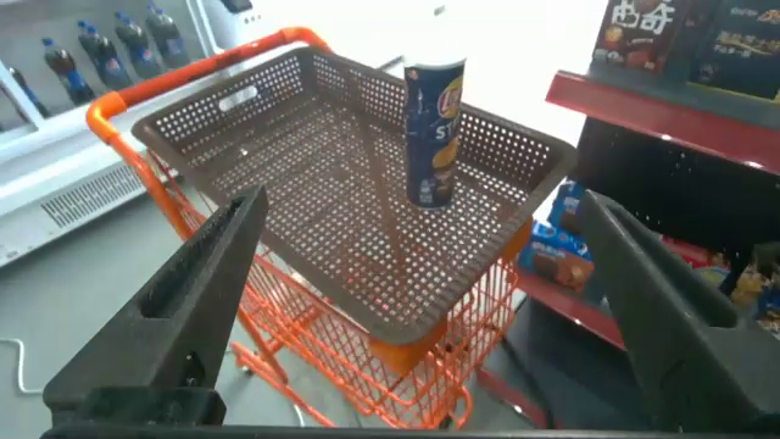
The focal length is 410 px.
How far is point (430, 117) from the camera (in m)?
0.445
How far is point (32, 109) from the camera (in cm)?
113.1
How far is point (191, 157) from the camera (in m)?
0.626
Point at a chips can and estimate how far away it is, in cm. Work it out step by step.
Location: (434, 134)
Endpoints: (406, 133), (458, 133)
Apparent size = 458 - 406 = 52 px
Real size ≈ 6.1 cm
Distance = focal length × real size / apparent size = 410 × 6.1 / 52 = 48.1 cm
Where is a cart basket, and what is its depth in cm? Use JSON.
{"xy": [293, 171], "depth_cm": 62.0}
